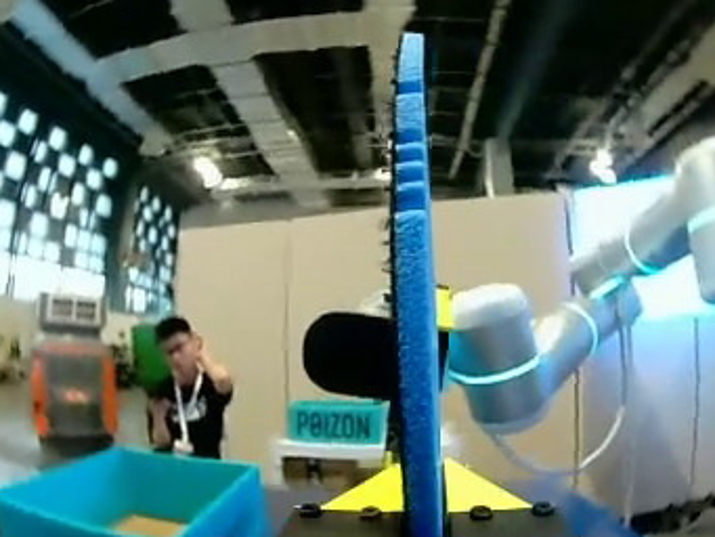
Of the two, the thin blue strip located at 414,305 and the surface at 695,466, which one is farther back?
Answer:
the surface at 695,466
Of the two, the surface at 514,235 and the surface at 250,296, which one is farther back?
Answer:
the surface at 250,296
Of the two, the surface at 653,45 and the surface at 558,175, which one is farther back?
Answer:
the surface at 558,175
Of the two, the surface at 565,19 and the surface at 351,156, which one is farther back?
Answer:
the surface at 351,156
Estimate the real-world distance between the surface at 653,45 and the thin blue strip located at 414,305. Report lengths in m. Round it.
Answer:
6.6 m
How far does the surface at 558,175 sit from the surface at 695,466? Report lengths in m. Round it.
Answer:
6.4 m
